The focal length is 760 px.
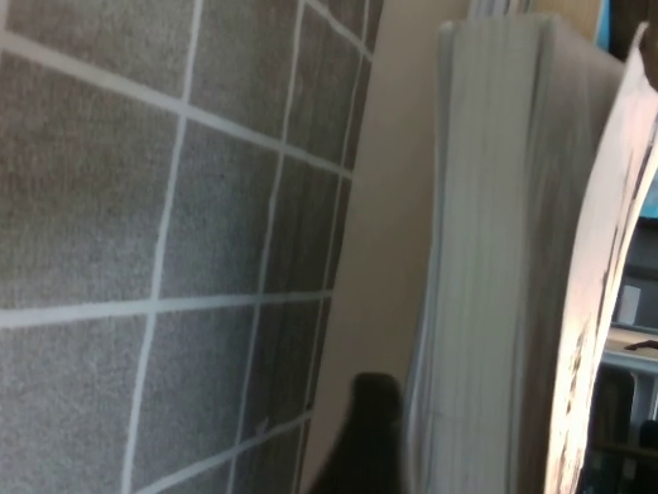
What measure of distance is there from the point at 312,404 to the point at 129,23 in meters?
0.150

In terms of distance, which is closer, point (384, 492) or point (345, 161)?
point (384, 492)

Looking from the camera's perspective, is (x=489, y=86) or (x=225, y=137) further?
(x=225, y=137)

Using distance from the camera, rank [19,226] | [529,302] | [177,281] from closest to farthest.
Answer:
[19,226] → [529,302] → [177,281]

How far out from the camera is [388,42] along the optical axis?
0.862ft

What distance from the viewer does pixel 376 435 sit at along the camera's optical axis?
9.1 centimetres

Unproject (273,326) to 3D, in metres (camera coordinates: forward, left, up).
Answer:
(0.217, 0.016, -0.023)

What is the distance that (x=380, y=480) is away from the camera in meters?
0.082

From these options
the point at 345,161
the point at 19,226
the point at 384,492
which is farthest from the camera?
the point at 345,161

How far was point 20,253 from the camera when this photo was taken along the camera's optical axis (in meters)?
0.125

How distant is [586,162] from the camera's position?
0.162m

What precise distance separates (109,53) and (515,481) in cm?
11.3

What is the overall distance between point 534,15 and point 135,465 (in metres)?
0.119

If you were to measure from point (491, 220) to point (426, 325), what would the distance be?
0.95 inches

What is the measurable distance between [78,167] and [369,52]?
0.487 feet

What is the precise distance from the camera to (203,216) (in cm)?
17.7

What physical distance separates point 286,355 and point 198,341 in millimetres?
53

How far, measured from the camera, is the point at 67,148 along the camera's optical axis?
13.3 centimetres

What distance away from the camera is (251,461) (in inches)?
8.50

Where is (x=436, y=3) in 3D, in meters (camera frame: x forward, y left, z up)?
(0.254, -0.035, 0.081)

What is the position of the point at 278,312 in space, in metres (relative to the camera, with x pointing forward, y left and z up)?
(0.219, 0.015, -0.019)

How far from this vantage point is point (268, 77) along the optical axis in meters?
0.199

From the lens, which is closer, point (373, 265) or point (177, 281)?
point (177, 281)
